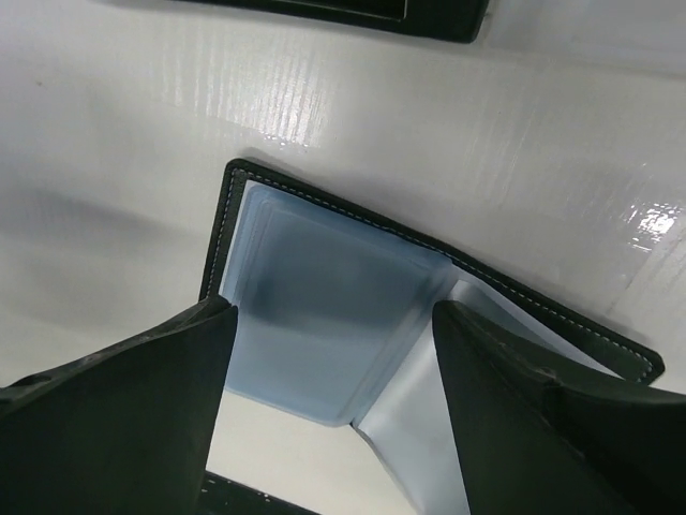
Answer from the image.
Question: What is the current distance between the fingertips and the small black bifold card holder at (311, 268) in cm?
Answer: 1.6

